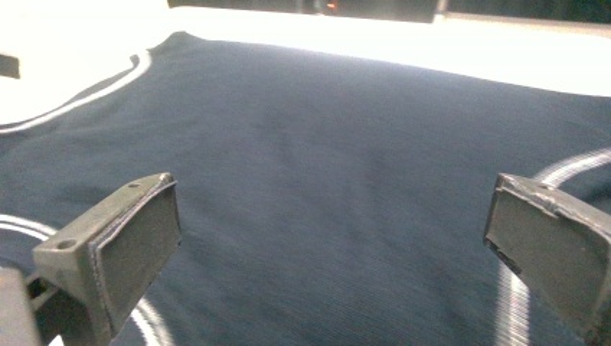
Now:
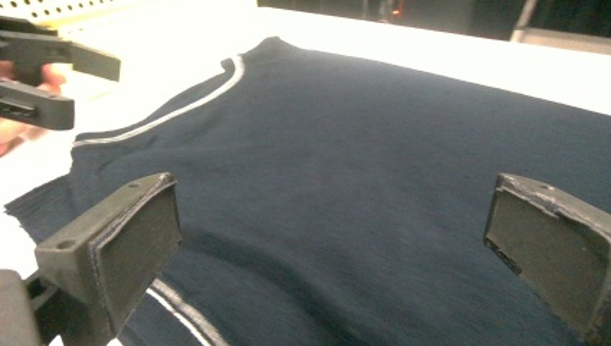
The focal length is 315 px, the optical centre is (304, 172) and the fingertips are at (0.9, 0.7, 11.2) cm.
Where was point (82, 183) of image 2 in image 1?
out of view
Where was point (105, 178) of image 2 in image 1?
[9, 161]
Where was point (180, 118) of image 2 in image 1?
[84, 107]
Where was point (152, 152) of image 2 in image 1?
[57, 137]
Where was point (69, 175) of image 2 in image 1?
out of view
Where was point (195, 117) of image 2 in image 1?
[100, 105]
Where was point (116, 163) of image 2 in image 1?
[18, 149]
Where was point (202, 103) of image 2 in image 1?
[106, 93]
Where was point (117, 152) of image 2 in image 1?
[18, 139]
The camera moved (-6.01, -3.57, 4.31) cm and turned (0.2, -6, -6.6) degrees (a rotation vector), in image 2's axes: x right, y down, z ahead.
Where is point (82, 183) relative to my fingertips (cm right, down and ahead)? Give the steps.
Match in image 1: out of view, so can't triangulate
Depth ~ 21.0 cm
Right of the camera ~ -15.0 cm
Down from the camera ~ 0.7 cm
Offset = (right, down, depth) - fingertips = (-15.0, 0.7, 21.0) - (0.9, 0.7, 11.2) = (-15.9, 0.0, 9.8) cm
Is that point where the fingertips would close? no
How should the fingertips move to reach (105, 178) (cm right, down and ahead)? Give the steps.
Match in image 1: (9, 161)
Lens distortion: small
With the camera's turn undone = (9, 161) rotated by (-0.2, 6, 6.6) degrees = (68, 134)
Shift in y = 134 - 178 = -44 px
Pixels from centre = 134 - 172 = -38 px
Depth = (focal length * move down - pixels from centre * move ahead) / shift = (315 * (-3.57) - (-38) * 4.31) / (-44) = (-1124.55 - (-163.78)) / (-44) = -960.77 / (-44) = 21.8 cm
Right of the camera ~ -14.0 cm
Down from the camera ~ 0.4 cm
Offset = (right, down, depth) - fingertips = (-14.0, 0.4, 21.8) - (0.9, 0.7, 11.2) = (-14.9, -0.3, 10.6) cm
Is that point where the fingertips would close? no
